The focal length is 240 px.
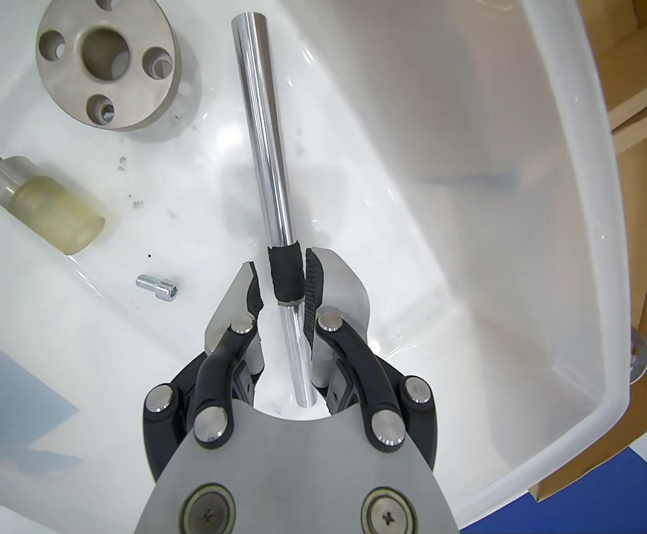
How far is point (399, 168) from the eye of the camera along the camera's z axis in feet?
0.466

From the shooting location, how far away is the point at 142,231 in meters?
0.135

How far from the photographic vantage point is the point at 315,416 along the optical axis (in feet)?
0.660

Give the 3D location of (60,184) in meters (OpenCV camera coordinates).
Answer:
(-0.126, -0.037, 0.118)

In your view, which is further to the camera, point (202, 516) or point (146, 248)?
point (146, 248)

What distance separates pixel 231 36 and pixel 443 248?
17.3cm

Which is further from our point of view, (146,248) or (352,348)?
(146,248)

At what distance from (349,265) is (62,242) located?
15.6 cm

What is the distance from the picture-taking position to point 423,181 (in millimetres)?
141

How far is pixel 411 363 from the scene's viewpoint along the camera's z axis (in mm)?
199

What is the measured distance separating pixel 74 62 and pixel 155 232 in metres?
0.080

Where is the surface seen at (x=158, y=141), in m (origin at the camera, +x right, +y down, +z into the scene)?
(-0.076, -0.059, 0.122)

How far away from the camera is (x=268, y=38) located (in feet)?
0.340

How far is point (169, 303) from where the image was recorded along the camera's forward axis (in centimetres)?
15.1

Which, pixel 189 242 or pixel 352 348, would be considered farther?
pixel 189 242

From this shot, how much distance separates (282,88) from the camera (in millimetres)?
121

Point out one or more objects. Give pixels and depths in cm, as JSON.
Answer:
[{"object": "steel rod", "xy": [263, 126], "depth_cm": 11.4}, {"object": "small bolt", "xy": [157, 287], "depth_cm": 14.2}, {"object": "flanged disc", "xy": [109, 65], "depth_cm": 10.1}, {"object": "yellow-sleeved cylinder", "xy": [50, 207], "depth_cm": 11.2}]

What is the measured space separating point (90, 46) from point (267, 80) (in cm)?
7.2
